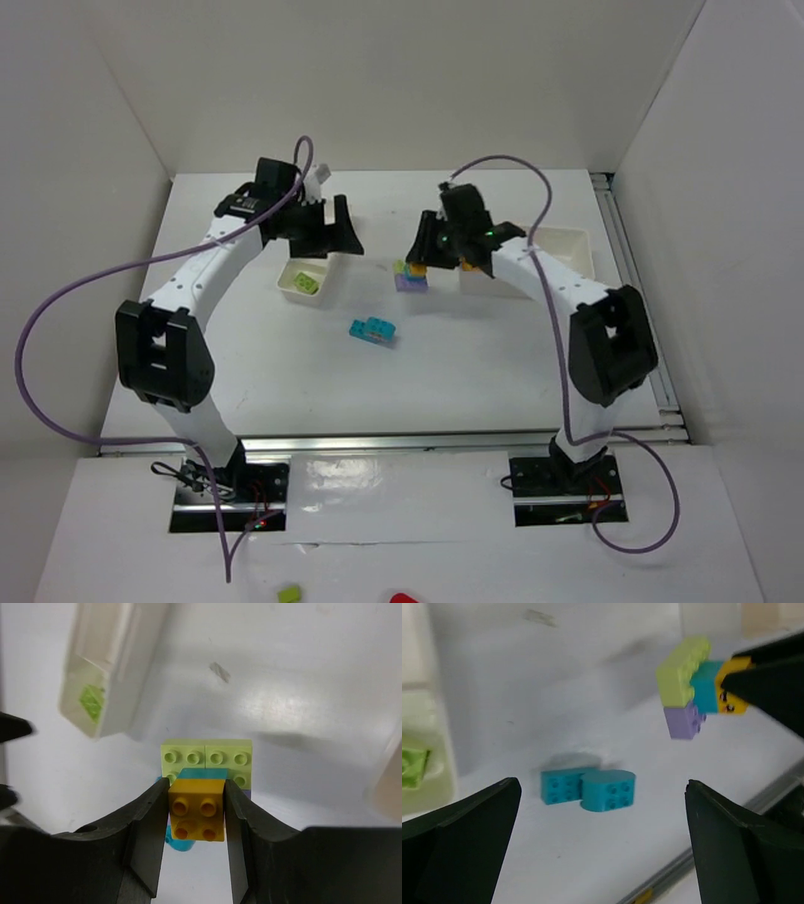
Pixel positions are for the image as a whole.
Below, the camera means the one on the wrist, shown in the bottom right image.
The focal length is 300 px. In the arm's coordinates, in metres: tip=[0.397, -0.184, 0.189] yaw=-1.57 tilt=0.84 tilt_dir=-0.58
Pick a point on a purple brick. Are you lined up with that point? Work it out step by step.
Purple brick: pixel (685, 721)
Spot straight below the gripper: (514, 738)
Error right in the image ≈ 0.103 m
Error up in the image ≈ 0.025 m
Image right, in the arm's axes = (cos(yaw), sin(yaw)) = (cos(-1.57), sin(-1.57)) = (0.001, -1.000)
Image up, in the arm's axes = (-sin(yaw), cos(yaw)) = (1.000, 0.001)
Move = error right * image right + error up * image up = 0.103 * (0.001, -1.000) + 0.025 * (1.000, 0.001) = (0.025, -0.103) m
Goal = tip + move = (0.397, -0.184) + (0.025, -0.103) = (0.422, -0.287) m
Distance to move = sqrt(0.025^2 + (-0.103)^2) = 0.106 m
Lined up (within 0.02 m)? 0.106 >= 0.02, so no
